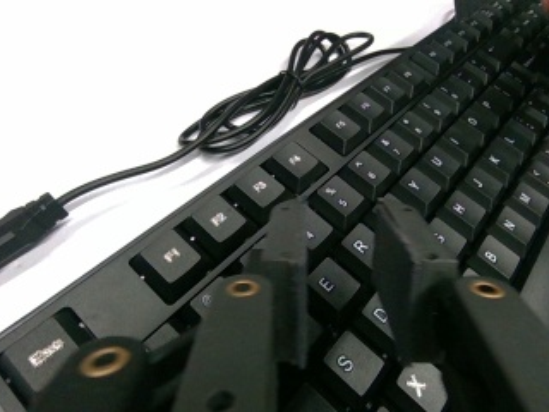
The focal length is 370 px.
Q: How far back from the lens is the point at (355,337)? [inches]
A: It's about 4.3 inches away.
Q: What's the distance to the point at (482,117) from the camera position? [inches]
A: I'd say 6.8 inches.
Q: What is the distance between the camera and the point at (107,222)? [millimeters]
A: I'd say 144 millimeters.
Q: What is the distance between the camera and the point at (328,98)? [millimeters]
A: The point at (328,98) sits about 199 millimeters away.
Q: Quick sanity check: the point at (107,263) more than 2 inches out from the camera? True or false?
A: true
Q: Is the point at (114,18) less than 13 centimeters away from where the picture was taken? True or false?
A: false
